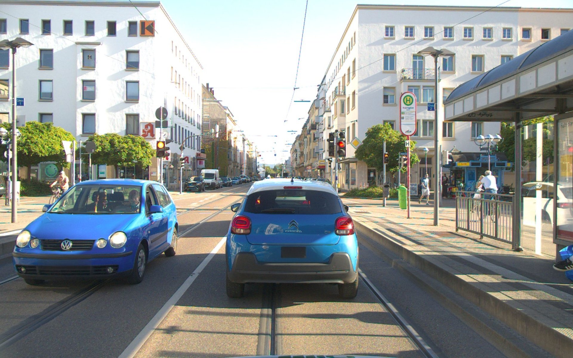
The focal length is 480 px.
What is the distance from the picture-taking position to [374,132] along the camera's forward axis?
41.0m

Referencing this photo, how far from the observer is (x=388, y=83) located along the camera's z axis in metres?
48.7

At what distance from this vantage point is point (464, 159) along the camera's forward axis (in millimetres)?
39610

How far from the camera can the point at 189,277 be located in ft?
23.9

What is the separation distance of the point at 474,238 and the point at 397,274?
10.3 feet

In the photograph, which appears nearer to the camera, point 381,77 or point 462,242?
point 462,242

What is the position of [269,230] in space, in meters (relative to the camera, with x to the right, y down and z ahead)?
(-0.27, 0.62, 5.80)

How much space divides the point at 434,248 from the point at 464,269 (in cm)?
199

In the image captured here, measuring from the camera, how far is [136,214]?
7.43 m

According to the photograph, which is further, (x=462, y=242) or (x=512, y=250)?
(x=462, y=242)

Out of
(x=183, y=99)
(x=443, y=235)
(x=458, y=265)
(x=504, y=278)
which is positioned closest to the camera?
(x=504, y=278)

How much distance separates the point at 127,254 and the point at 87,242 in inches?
22.3

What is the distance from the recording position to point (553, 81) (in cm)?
535

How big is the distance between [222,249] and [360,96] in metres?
40.5

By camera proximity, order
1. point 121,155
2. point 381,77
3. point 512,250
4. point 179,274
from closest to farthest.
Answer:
point 179,274 < point 512,250 < point 121,155 < point 381,77

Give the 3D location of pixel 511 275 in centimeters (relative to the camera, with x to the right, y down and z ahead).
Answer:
(276, 118, 603)

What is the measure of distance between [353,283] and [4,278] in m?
5.38

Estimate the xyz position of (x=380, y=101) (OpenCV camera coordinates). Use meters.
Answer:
(9.07, -7.17, 48.64)

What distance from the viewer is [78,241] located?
6.66 meters

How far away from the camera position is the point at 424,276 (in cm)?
689

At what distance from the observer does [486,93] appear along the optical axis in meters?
7.08

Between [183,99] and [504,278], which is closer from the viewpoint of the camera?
[504,278]

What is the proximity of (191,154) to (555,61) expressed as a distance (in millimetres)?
64015
